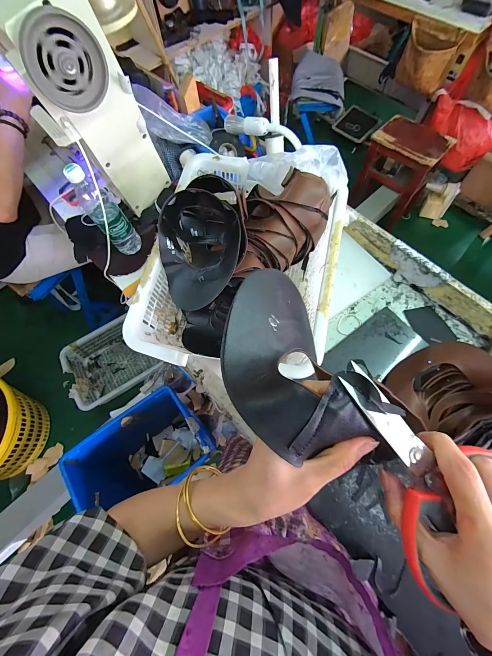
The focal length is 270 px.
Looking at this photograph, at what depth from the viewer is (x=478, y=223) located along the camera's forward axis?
165.2 centimetres

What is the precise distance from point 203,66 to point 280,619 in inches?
92.71

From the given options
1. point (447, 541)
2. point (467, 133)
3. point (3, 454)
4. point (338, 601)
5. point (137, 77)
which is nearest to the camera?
point (447, 541)

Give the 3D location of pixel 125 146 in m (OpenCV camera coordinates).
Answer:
(-0.266, -0.400, 0.599)

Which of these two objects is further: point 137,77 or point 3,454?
point 3,454

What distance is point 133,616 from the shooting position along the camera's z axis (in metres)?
0.170

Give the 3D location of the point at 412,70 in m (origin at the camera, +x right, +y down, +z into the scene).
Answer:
(0.845, -1.301, 1.381)

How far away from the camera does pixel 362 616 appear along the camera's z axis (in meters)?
0.214

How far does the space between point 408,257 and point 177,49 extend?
1.968m

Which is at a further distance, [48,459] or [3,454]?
[48,459]

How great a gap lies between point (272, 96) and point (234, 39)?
1962 millimetres

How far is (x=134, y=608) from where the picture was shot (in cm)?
17.6

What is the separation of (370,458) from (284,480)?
95 millimetres

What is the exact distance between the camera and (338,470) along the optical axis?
7.46 inches

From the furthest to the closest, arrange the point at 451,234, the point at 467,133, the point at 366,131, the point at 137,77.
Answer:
the point at 366,131
the point at 451,234
the point at 467,133
the point at 137,77

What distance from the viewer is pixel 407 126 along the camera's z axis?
4.747ft

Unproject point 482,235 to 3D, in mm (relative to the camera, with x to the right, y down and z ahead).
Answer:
(1455, -570, 1679)

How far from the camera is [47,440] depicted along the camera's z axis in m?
1.226

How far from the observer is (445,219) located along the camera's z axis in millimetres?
1719

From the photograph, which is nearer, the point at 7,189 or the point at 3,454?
the point at 7,189

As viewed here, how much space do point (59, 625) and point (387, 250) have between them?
76.1 cm

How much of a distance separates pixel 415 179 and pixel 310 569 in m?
1.719

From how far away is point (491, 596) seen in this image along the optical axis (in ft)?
0.511
